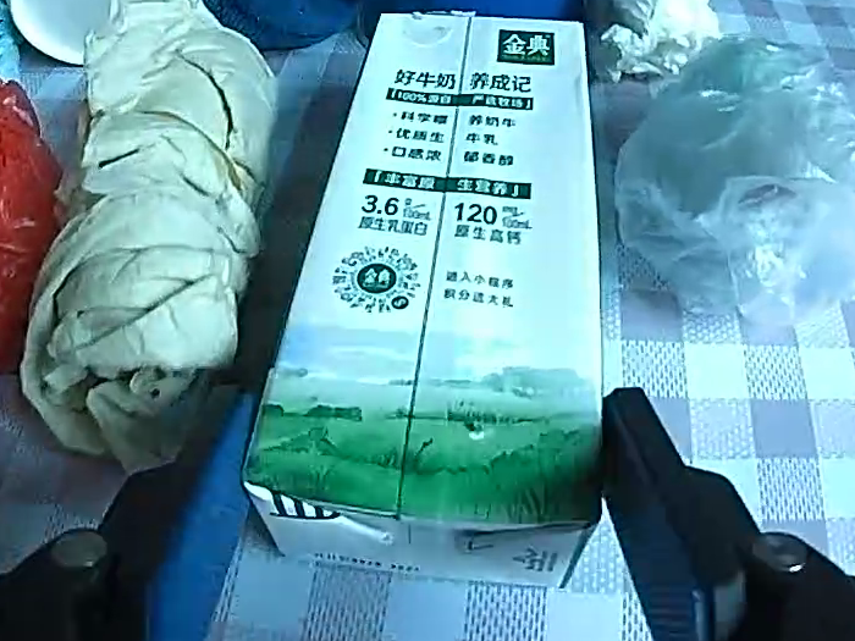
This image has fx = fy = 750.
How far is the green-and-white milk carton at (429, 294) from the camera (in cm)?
12.3
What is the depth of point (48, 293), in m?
0.123
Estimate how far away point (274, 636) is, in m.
0.120
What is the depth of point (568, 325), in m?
0.116
